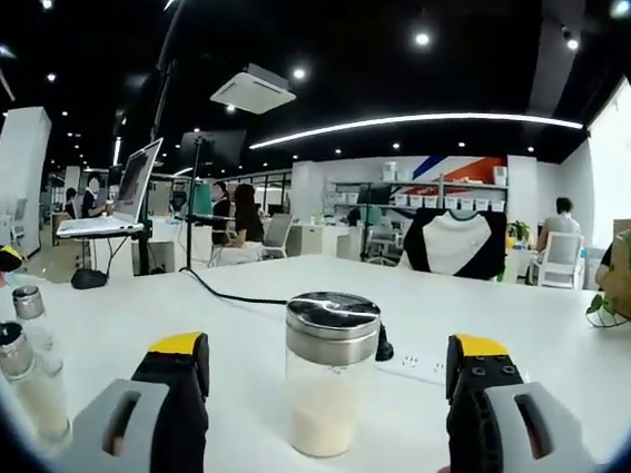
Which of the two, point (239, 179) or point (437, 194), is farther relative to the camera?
point (239, 179)

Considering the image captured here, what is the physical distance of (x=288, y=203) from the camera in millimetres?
5520

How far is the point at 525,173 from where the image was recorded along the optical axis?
9.971ft

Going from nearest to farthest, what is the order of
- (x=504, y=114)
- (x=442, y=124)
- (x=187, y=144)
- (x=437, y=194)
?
1. (x=187, y=144)
2. (x=504, y=114)
3. (x=442, y=124)
4. (x=437, y=194)

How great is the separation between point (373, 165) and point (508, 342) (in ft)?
17.66

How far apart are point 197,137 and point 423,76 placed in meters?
2.92

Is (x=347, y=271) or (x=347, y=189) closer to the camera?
(x=347, y=271)

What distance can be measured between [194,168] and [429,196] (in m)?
4.33

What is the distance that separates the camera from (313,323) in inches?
4.31

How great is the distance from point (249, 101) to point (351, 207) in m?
3.29

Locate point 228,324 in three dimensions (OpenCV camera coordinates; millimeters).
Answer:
(-135, 135, 327)

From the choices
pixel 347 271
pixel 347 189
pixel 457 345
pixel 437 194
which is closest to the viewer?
pixel 457 345

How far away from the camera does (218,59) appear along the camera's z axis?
7.246 feet

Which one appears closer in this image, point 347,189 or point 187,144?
point 187,144

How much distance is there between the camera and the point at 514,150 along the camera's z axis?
3190 mm

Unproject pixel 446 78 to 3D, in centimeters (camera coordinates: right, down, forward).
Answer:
(177.1, -217.5, 230.3)

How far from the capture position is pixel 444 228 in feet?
2.86

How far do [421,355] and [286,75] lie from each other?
3.67 metres

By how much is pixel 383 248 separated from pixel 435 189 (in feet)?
5.51

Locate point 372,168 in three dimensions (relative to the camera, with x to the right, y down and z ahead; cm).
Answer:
(131.1, -158.3, 520.4)

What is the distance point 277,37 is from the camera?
6.570ft

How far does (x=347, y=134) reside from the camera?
4.93 m

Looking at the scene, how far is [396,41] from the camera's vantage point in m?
1.88
